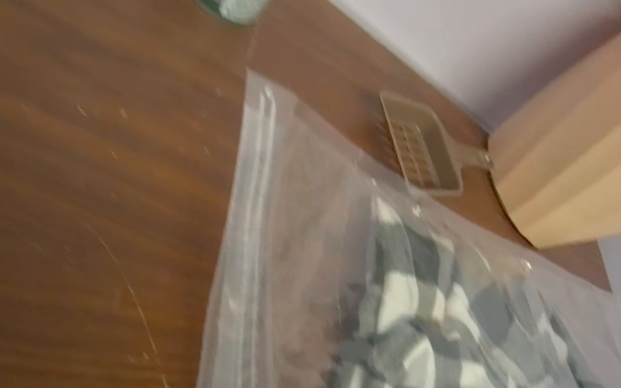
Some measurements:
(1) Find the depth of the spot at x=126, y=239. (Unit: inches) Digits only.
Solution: 8
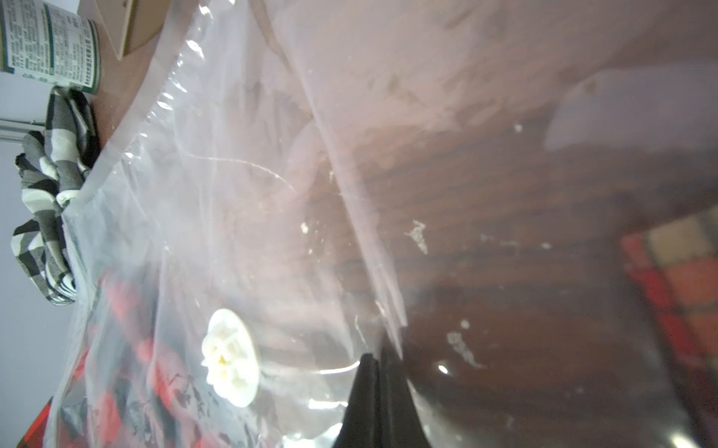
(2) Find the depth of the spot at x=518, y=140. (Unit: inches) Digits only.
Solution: 3
